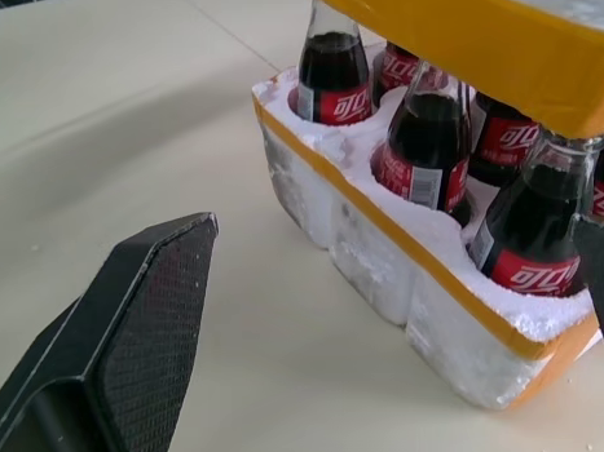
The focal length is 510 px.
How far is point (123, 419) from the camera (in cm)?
6.2
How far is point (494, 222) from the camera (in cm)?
23.6
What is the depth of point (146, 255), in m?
0.07
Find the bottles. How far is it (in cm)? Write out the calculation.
Pixel: (428, 147)
Opposite edges: (406, 199), (459, 100)
Apparent span = √((459 − 406)² + (199 − 100)²) = 112 px
True span ≈ 6.0 cm
Distance from the camera = focal length × true span ÷ apparent span = 510 × 6.0 ÷ 112 = 27.3 cm
